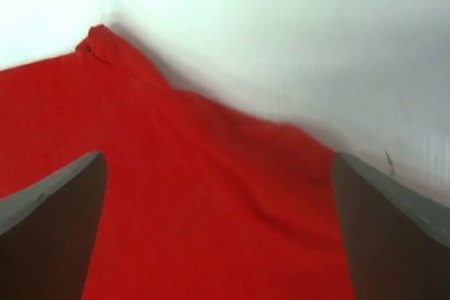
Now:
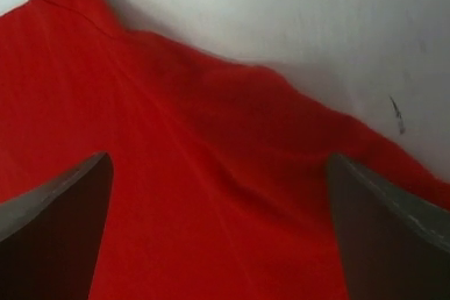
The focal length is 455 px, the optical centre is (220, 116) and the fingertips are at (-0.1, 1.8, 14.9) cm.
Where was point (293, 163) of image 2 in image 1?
[313, 194]
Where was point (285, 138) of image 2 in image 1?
[307, 176]
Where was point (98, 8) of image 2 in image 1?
[147, 69]
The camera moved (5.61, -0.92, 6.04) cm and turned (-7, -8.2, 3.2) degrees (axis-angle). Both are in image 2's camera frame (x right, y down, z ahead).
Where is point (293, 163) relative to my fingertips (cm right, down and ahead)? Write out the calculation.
In image 1: (313, 194)
Lens distortion: small
Corrected for the turn = (313, 194) rotated by (7, 8.2, -3.2) degrees = (385, 132)
Parallax in x = 385 − 293 = 92 px
Pixels from centre = 385 − 220 = 165 px
Depth = (focal length × move right − pixels from centre × move ahead) ÷ parallax = (455 × 5.61 − 165 × 6.04) ÷ 92 = (2552.55 − 996.6) ÷ 92 = 1555.95 ÷ 92 = 16.9 cm
Right of the camera = (x − centre x) × depth ÷ focal length = (293 − 220) × 16.9 ÷ 455 = 2.7 cm
Down from the camera = (y − centre y) × depth ÷ focal length = (163 − 116) × 16.9 ÷ 455 = 1.7 cm
Offset = (right, down, depth) − fingertips = (2.7, 1.7, 16.9) − (-0.1, 1.8, 14.9) = (2.8, -0.1, 2.0) cm
Between the fingers? maybe
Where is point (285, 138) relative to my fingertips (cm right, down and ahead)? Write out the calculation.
In image 1: (307, 176)
Lens distortion: small
Corrected for the turn = (307, 176) rotated by (7, 8.2, -3.2) degrees = (378, 114)
Parallax in x = 378 − 285 = 93 px
Pixels from centre = 378 − 220 = 158 px
Depth = (focal length × move right − pixels from centre × move ahead) ÷ parallax = (455 × 5.61 − 158 × 6.04) ÷ 93 = (2552.55 − 954.32) ÷ 93 = 1598.23 ÷ 93 = 17.2 cm
Right of the camera = (x − centre x) × depth ÷ focal length = (285 − 220) × 17.2 ÷ 455 = 2.5 cm
Down from the camera = (y − centre y) × depth ÷ focal length = (138 − 116) × 17.2 ÷ 455 = 0.8 cm
Offset = (right, down, depth) − fingertips = (2.5, 0.8, 17.2) − (-0.1, 1.8, 14.9) = (2.6, -1.0, 2.3) cm
Between the fingers? no
